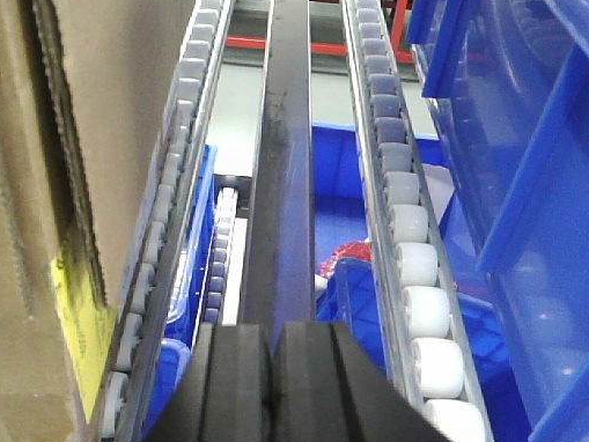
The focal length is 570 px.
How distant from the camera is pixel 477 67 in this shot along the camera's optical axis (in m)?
0.401

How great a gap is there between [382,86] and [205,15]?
22.0cm

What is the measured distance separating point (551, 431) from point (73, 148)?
0.231m

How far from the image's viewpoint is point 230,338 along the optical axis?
102mm

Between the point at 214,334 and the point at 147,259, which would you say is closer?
the point at 214,334

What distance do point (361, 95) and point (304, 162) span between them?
172 millimetres

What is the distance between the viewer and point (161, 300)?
1.136 feet

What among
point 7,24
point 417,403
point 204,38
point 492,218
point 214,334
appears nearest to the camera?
point 214,334

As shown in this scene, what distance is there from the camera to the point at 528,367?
0.982ft

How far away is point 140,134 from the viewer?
10.99 inches

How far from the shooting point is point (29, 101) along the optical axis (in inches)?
5.79

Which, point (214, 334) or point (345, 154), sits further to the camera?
point (345, 154)

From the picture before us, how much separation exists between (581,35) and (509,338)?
0.159 meters

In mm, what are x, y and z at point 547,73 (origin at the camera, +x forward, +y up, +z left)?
(304, 75, -128)

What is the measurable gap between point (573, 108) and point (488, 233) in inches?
4.12

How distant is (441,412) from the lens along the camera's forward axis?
292 millimetres

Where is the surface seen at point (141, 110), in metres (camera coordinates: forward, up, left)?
(0.278, 0.054, 0.074)

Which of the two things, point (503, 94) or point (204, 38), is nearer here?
point (503, 94)

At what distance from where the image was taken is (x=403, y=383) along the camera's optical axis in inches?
11.86

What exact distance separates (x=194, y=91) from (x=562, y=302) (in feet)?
1.122

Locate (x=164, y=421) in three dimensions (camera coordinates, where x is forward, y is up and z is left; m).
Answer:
(0.081, -0.028, 0.018)

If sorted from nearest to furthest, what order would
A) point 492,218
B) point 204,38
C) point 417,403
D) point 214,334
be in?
1. point 214,334
2. point 417,403
3. point 492,218
4. point 204,38

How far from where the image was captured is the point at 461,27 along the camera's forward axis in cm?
43.6
